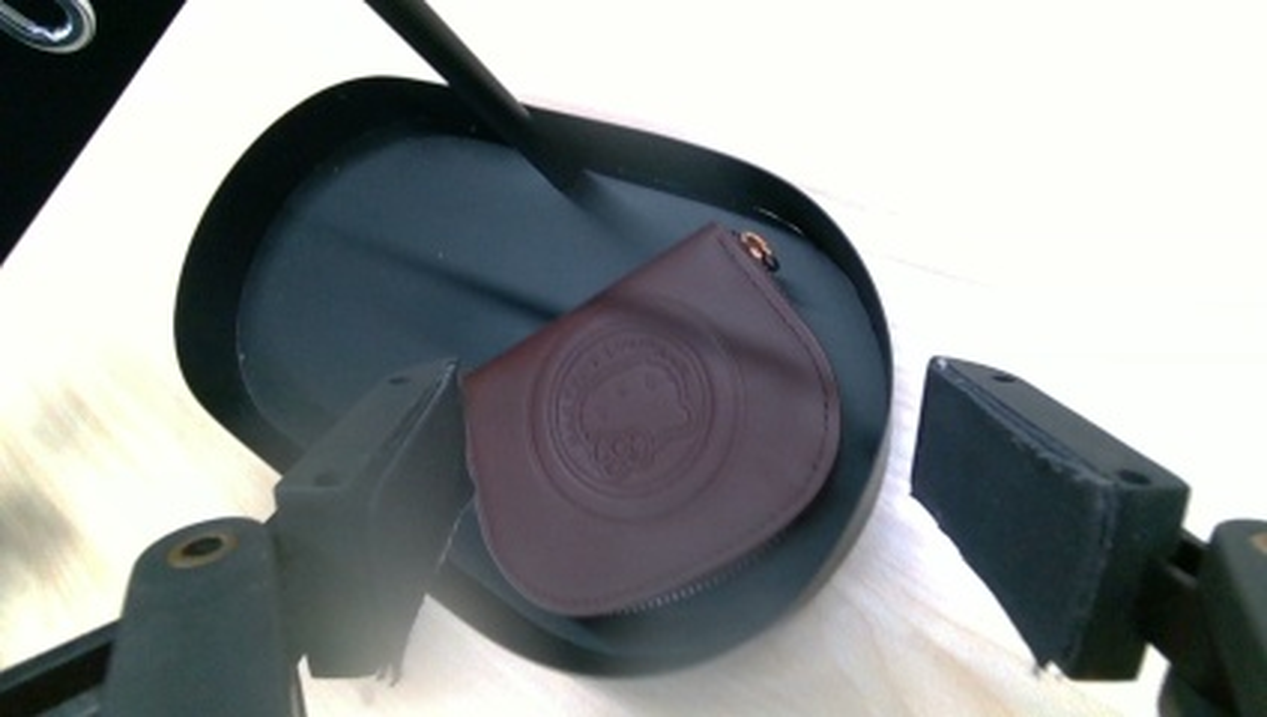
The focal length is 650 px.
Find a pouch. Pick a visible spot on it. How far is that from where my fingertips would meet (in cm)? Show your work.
Where the fingertips would meet: pixel (683, 408), depth ≈ 11.2 cm
Pouch: pixel (658, 434), depth ≈ 17.2 cm
Ahead = object depth - fingertip depth = 17.2 - 11.2 = 6.0 cm
Right of the fingertips ≈ -0.2 cm
Down from the fingertips ≈ 1.2 cm
Total distance = √(ahead² + right² + down²) = √(6.0² + (-0.2)² + 1.2²) = 6.1 cm
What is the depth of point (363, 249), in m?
0.282
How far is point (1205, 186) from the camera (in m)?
0.170
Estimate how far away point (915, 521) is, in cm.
17.0
